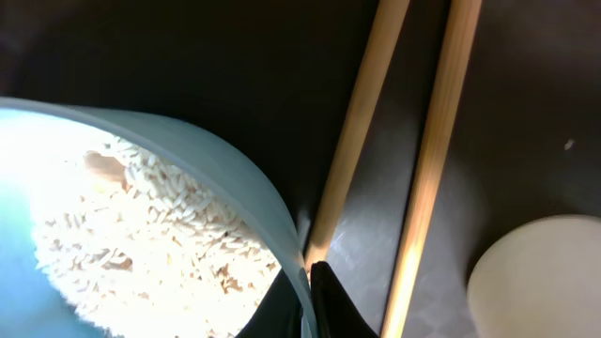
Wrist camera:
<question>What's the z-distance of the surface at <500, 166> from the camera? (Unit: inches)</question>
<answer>Somewhere near 3.9 in.</answer>
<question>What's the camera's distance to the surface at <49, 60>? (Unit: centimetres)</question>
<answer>I'd say 9.6 cm.</answer>
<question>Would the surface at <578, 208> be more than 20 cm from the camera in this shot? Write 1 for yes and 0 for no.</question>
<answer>0</answer>
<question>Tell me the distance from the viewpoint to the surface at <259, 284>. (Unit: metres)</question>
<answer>0.107 m or so.</answer>
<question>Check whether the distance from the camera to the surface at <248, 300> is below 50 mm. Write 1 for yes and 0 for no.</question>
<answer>0</answer>
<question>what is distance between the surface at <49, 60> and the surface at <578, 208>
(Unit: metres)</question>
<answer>Just about 0.183 m.</answer>
